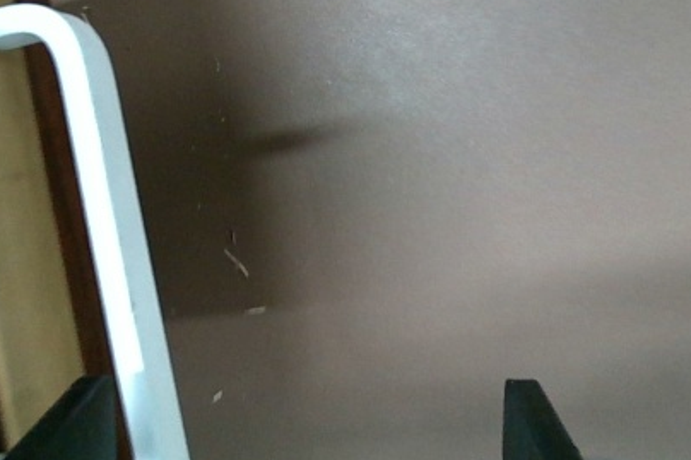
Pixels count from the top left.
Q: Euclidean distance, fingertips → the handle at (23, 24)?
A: Something like 11.6 cm.
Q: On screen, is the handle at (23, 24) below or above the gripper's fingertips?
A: In the photo, the handle at (23, 24) is above the gripper's fingertips.
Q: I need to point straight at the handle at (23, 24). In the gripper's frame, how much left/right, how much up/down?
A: It's 7.1 cm left and 9.2 cm up in the gripper's frame.
